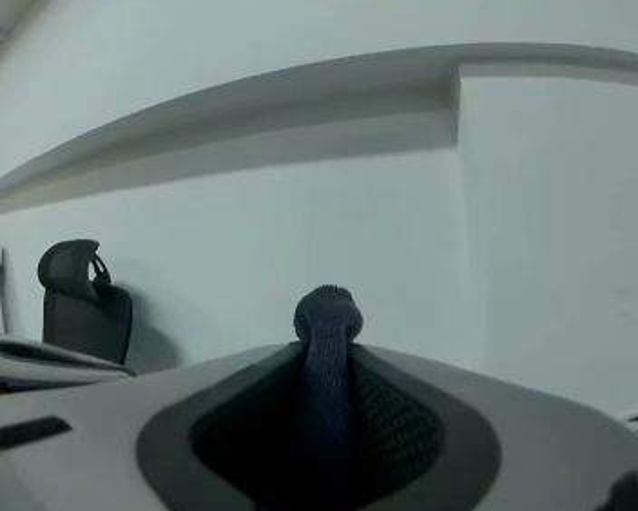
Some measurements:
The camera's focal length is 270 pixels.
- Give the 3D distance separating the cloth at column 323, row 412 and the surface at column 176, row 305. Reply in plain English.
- Roughly 81.7 cm.
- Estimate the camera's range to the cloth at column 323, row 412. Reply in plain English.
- 9.5 cm from the camera.
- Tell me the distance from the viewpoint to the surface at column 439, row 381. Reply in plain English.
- Somewhere near 8.1 cm.
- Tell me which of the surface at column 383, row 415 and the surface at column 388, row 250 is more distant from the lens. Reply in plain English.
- I'd go with the surface at column 388, row 250.
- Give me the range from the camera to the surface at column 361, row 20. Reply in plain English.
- Close to 41.9 cm.
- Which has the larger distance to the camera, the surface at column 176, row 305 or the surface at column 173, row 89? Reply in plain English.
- The surface at column 176, row 305 is more distant.
